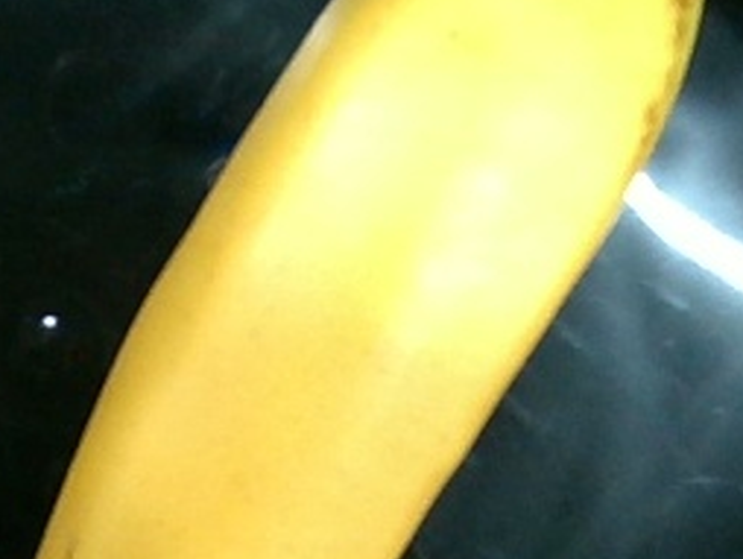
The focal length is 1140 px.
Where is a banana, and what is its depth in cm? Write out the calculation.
Pixel: (340, 460)
Edge pixels: (117, 360), (433, 500)
Size in the image = √((433 − 117)² + (500 − 360)²) = 346 px
Actual size ≈ 3.5 cm
Depth = focal length × actual size / size in the image = 1140 × 3.5 / 346 = 11.5 cm
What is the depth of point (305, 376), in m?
0.105
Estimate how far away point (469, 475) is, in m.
0.182
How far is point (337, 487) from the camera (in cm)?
10.7
